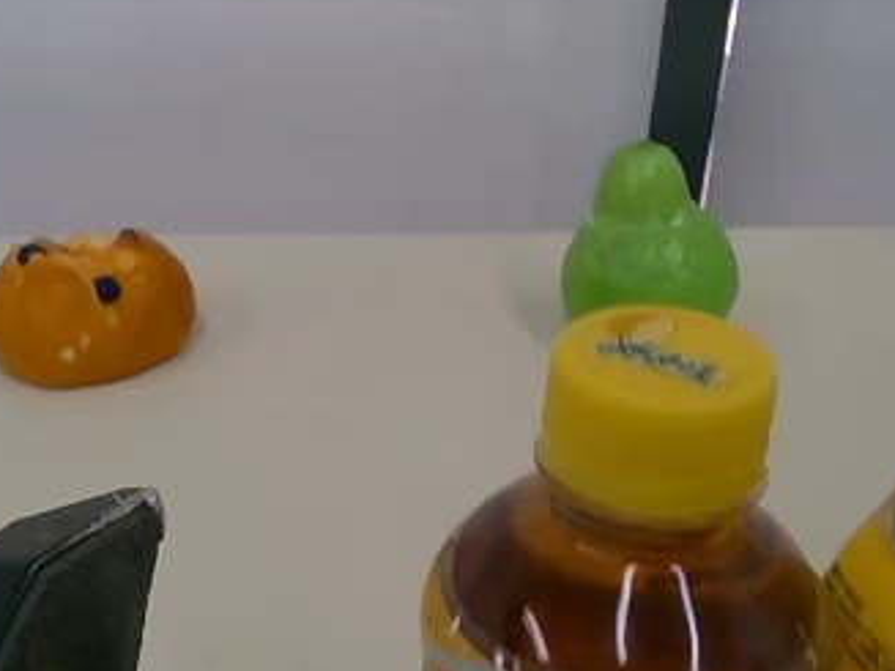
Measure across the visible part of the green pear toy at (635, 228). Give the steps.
Physical span ≈ 5.8 cm
Opposite edges: (579, 230), (718, 226)
Apparent span = √((718 − 579)² + (230 − 226)²) = 139 px
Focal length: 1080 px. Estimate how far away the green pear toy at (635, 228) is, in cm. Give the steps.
Distance = focal length × physical span / apparent span = 1080 × 5.8 / 139 = 45.1 cm
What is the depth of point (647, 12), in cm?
65.9
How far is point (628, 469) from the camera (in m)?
0.13
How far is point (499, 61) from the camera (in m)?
0.66
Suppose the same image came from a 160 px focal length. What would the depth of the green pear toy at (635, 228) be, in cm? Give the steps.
Distance = focal length × physical span / apparent span = 160 × 5.8 / 139 = 6.7 cm
